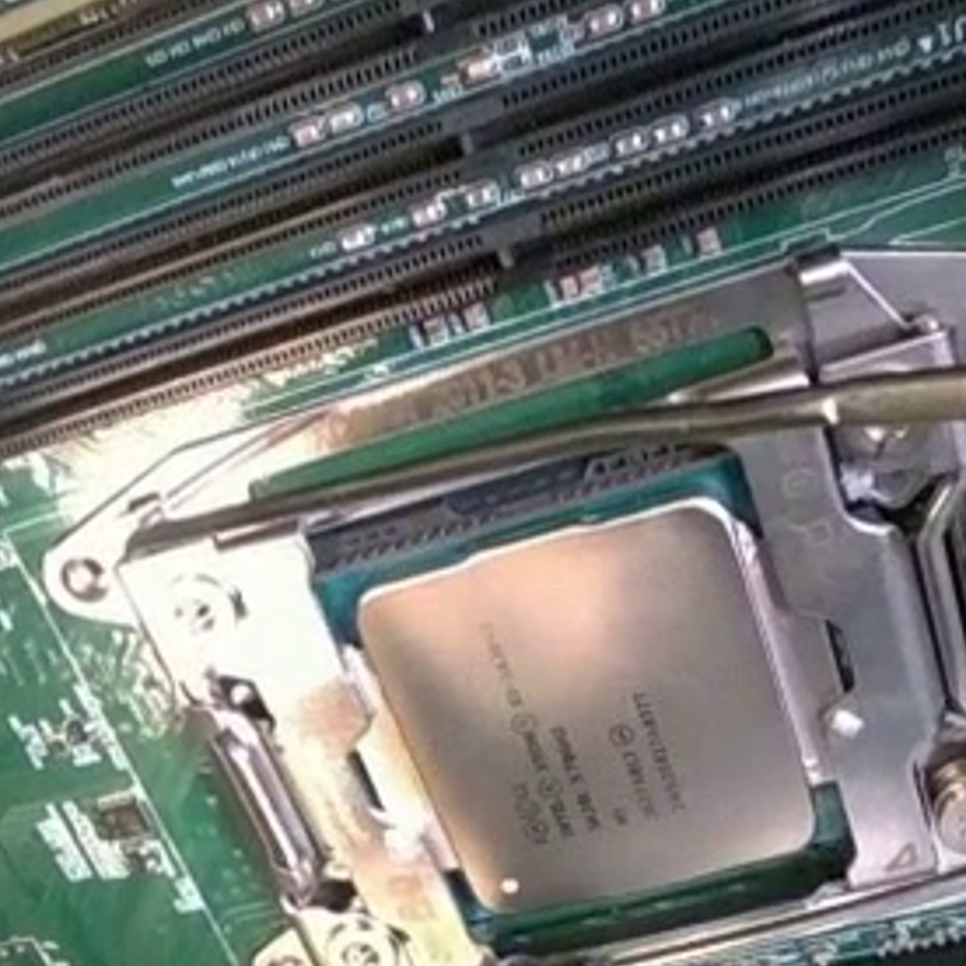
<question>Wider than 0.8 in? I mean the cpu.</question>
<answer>Yes</answer>
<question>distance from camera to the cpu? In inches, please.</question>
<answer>5.5</answer>
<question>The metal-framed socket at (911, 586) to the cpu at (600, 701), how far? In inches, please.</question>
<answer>1.3</answer>
